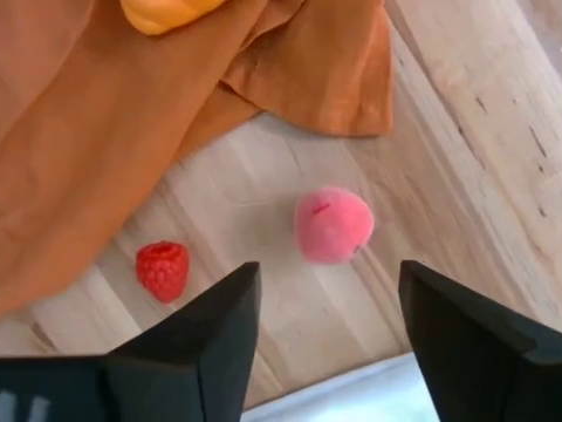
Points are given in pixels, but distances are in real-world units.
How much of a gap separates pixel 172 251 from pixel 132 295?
0.130 ft

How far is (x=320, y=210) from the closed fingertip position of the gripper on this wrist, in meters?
0.041

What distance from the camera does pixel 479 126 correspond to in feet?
0.524

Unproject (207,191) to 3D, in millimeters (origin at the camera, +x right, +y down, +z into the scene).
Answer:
(-33, -9, 177)

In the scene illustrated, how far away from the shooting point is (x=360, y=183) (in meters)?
0.169

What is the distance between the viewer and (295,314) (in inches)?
7.08

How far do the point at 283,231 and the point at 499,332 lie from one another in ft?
0.389

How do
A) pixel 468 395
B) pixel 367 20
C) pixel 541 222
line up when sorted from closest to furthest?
pixel 468 395, pixel 367 20, pixel 541 222

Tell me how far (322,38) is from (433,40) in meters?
0.050

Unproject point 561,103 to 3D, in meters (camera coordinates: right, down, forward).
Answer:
(0.119, -0.046, 0.155)

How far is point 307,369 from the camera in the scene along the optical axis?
183mm

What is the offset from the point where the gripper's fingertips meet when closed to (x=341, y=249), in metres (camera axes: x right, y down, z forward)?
(0.007, -0.004, 0.038)

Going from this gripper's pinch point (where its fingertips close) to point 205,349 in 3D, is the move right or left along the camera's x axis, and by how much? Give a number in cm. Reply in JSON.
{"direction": "left", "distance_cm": 2.8}

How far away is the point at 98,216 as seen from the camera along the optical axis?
0.171m

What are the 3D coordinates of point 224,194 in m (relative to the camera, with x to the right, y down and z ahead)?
(-0.026, -0.008, 0.177)

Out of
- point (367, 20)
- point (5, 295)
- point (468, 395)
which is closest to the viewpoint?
point (468, 395)

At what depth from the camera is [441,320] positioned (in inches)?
3.10

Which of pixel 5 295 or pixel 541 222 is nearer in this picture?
pixel 541 222

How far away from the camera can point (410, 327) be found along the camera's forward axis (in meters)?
0.096

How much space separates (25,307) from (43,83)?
110mm

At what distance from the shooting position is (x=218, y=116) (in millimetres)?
166

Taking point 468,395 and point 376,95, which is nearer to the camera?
point 468,395

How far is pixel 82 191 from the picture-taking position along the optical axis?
0.173 m

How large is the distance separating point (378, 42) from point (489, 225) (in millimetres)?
93

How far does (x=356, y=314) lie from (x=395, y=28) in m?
0.128

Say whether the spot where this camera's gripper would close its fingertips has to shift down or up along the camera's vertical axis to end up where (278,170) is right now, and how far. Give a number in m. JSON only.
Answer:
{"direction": "up", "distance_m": 0.037}
